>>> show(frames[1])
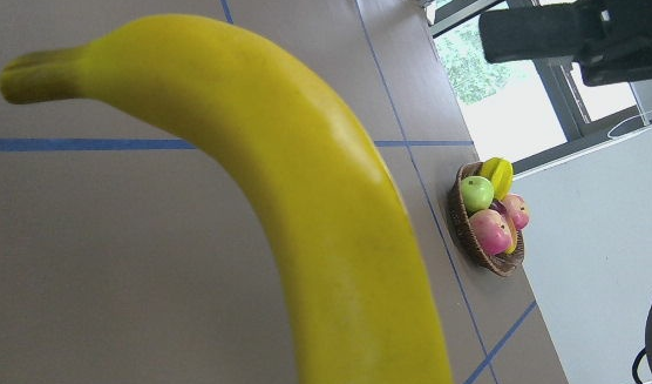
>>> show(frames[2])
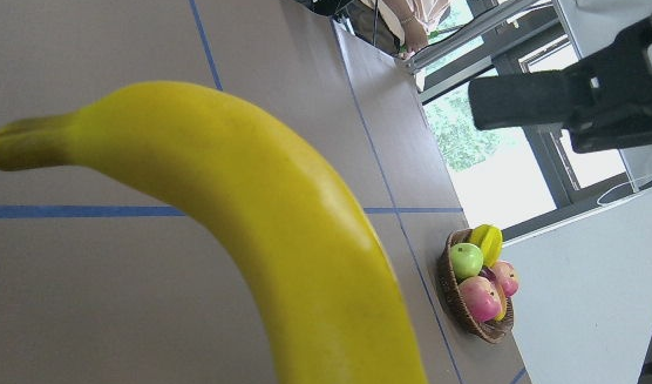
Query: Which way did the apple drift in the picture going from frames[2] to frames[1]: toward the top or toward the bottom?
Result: Toward the top.
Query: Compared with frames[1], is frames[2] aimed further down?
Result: No.
